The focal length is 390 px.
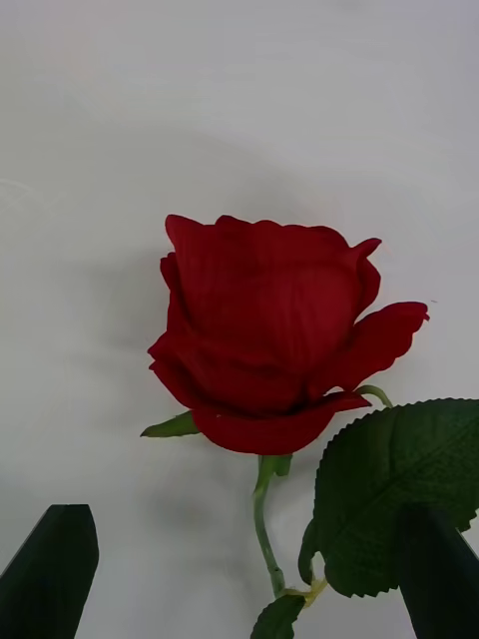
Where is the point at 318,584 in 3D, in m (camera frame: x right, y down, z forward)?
(0.039, 0.122, 0.179)

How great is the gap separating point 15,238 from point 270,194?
105 millimetres

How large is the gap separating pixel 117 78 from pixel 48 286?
0.288 feet

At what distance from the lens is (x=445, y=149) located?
6.73 inches

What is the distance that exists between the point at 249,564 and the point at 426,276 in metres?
0.15

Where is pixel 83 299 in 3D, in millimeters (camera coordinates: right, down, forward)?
(-62, -9, 160)

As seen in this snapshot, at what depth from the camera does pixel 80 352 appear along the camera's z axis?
162 millimetres

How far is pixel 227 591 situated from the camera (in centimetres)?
17.6

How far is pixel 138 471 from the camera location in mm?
168

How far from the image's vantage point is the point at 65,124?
0.15 m

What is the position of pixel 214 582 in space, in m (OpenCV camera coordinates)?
(-0.009, 0.118, 0.175)

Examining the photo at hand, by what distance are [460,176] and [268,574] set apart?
0.654 feet

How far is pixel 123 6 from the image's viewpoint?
0.503 feet

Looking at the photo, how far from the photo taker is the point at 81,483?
0.17m

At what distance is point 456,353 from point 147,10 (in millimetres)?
196

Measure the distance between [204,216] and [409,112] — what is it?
10.0 cm

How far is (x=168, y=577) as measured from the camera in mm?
173

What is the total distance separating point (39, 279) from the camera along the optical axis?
0.518 feet
